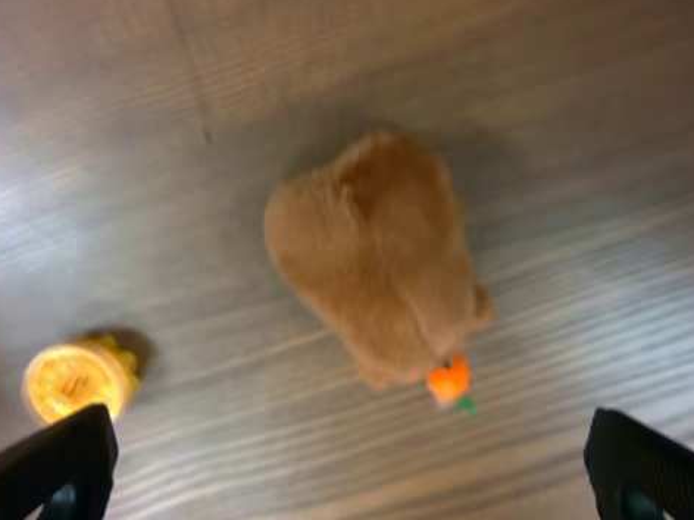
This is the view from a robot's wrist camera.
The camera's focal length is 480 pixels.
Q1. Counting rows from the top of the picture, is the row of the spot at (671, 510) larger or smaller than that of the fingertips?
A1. Larger

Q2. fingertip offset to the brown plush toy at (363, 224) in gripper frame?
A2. Right: 0.003 m, up: 0.006 m, forward: 0.099 m

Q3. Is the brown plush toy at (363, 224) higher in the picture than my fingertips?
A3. Yes

